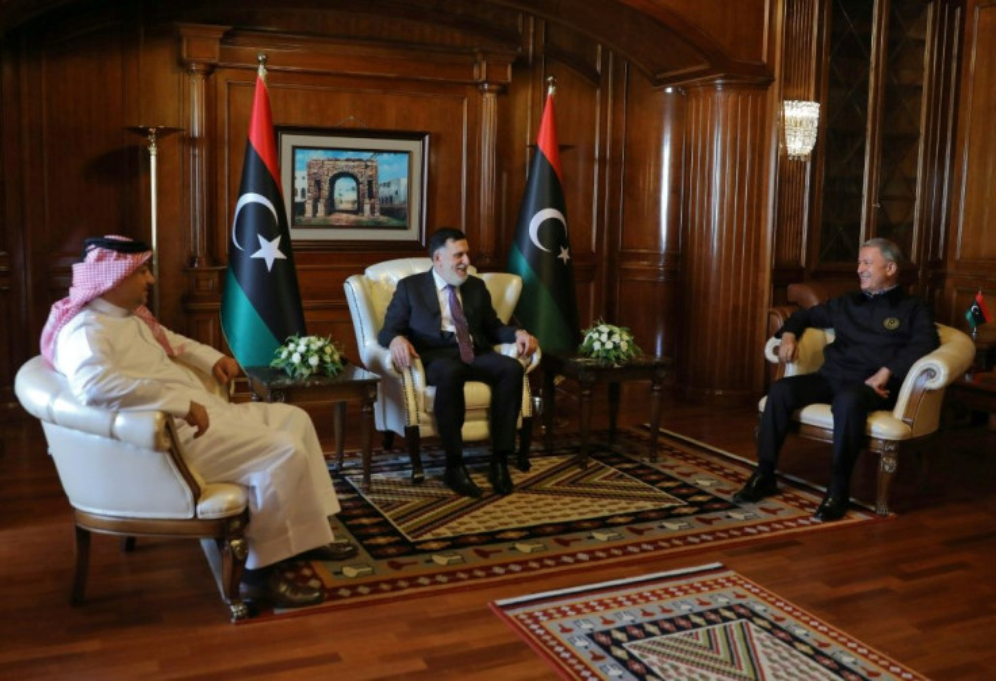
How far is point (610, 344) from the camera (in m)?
5.121
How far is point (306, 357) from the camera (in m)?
4.570
